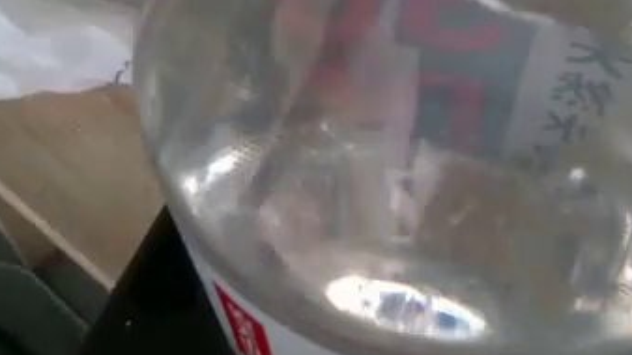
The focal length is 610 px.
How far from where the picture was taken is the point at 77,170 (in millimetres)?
408

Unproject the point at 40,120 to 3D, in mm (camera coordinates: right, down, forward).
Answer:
(-183, -38, 410)

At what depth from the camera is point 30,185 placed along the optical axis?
39.7 cm

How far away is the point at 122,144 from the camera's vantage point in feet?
1.390

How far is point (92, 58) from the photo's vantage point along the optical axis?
1.206 feet

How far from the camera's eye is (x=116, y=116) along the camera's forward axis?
1.404ft

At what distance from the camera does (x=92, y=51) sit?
0.360 metres

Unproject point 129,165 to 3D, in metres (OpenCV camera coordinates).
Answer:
(-0.126, -0.009, 0.420)

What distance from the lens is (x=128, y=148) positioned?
1.392 ft

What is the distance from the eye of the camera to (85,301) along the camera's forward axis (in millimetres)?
1013

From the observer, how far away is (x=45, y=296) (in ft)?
3.271
